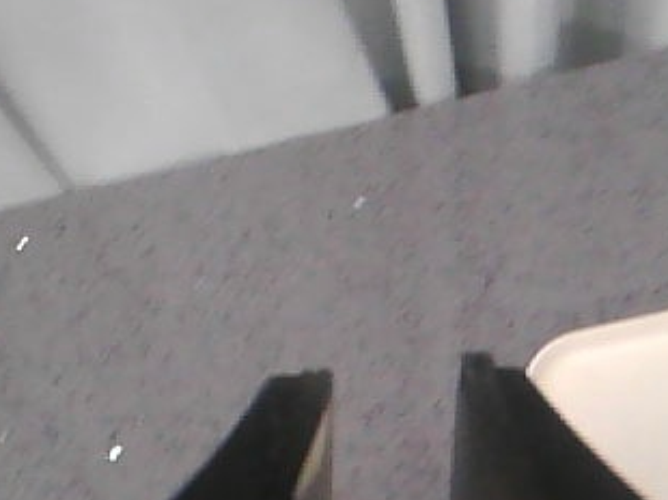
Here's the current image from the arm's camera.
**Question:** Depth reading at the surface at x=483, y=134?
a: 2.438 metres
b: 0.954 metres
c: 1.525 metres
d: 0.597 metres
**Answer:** d

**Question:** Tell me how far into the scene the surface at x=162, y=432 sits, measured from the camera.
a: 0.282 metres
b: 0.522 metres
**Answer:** b

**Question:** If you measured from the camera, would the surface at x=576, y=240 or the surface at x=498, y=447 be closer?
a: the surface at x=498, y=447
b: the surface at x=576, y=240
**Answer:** a

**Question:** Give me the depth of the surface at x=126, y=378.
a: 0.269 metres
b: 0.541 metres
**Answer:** b

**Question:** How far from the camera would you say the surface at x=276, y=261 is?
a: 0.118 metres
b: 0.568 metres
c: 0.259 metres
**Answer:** b

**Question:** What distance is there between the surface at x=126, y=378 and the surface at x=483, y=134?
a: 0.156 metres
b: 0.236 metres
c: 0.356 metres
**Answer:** b

